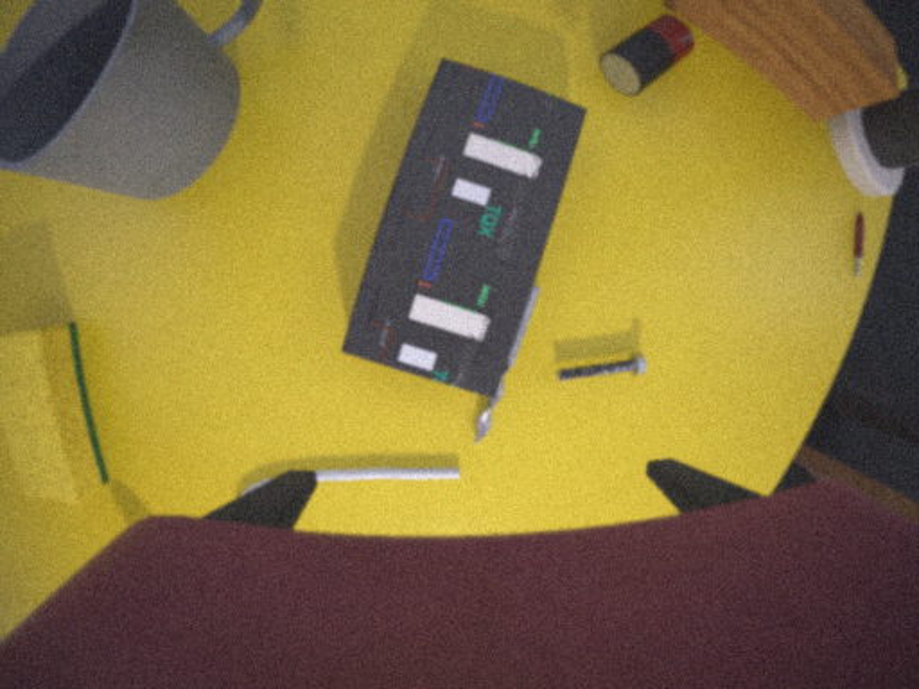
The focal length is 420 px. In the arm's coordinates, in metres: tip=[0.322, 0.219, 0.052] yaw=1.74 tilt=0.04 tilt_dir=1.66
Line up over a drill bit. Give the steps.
Drill bit: at (487, 415)
Where the gripper would land: (463, 398)
Offset right in the picture ~ 0.010 m
Offset up in the picture ~ -0.007 m
Picture right, in the arm's axes = (cos(yaw), sin(yaw)) = (cos(1.74), sin(1.74)) = (-0.168, 0.986)
Picture up, in the arm's axes = (-sin(yaw), cos(yaw)) = (-0.986, -0.168)
Move = offset right * picture right + offset up * picture up = 0.010 * (-0.168, 0.986) + (-0.007) * (-0.986, -0.168) = (0.005, 0.011) m
New position = tip + move = (0.322, 0.219) + (0.005, 0.011) = (0.327, 0.230) m
Distance to move = sqrt(0.005**2 + 0.011**2) = 0.012 m
Already lined up (within 0.02 m)? 0.012 < 0.02, so yes
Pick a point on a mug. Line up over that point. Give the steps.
Mug: at (133, 106)
Where the gripper would land: (463, 398)
Offset right in the picture ~ -0.118 m
Offset up in the picture ~ 0.122 m
Picture right, in the arm's axes = (cos(yaw), sin(yaw)) = (cos(1.74), sin(1.74)) = (-0.168, 0.986)
Picture up, in the arm's axes = (-sin(yaw), cos(yaw)) = (-0.986, -0.168)
Move = offset right * picture right + offset up * picture up = -0.118 * (-0.168, 0.986) + 0.122 * (-0.986, -0.168) = (-0.100, -0.137) m
New position = tip + move = (0.322, 0.219) + (-0.100, -0.137) = (0.222, 0.082) m
Distance to move = sqrt((-0.100)**2 + (-0.137)**2) = 0.170 m
Already lined up (within 0.02 m)? 0.170 >= 0.02, so no
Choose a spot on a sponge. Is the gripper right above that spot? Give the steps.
Sponge: at (49, 413)
Where the gripper would land: (463, 398)
Offset right in the picture ~ -0.225 m
Offset up in the picture ~ -0.002 m
Picture right, in the arm's axes = (cos(yaw), sin(yaw)) = (cos(1.74), sin(1.74)) = (-0.168, 0.986)
Picture up, in the arm's axes = (-sin(yaw), cos(yaw)) = (-0.986, -0.168)
Move = offset right * picture right + offset up * picture up = -0.225 * (-0.168, 0.986) + (-0.002) * (-0.986, -0.168) = (0.040, -0.222) m
New position = tip + move = (0.322, 0.219) + (0.040, -0.222) = (0.362, -0.003) m
Distance to move = sqrt(0.040**2 + (-0.222)**2) = 0.226 m
Lined up (within 0.02 m)? 0.226 >= 0.02, so no
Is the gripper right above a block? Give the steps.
Block: at (805, 49)
Where the gripper would land: (463, 398)
Offset right in the picture ~ 0.186 m
Offset up in the picture ~ 0.192 m
Picture right, in the arm's axes = (cos(yaw), sin(yaw)) = (cos(1.74), sin(1.74)) = (-0.168, 0.986)
Picture up, in the arm's axes = (-sin(yaw), cos(yaw)) = (-0.986, -0.168)
Move = offset right * picture right + offset up * picture up = 0.186 * (-0.168, 0.986) + 0.192 * (-0.986, -0.168) = (-0.221, 0.151) m
New position = tip + move = (0.322, 0.219) + (-0.221, 0.151) = (0.101, 0.370) m
Distance to move = sqrt((-0.221)**2 + 0.151**2) = 0.268 m
Lined up (within 0.02 m)? 0.268 >= 0.02, so no
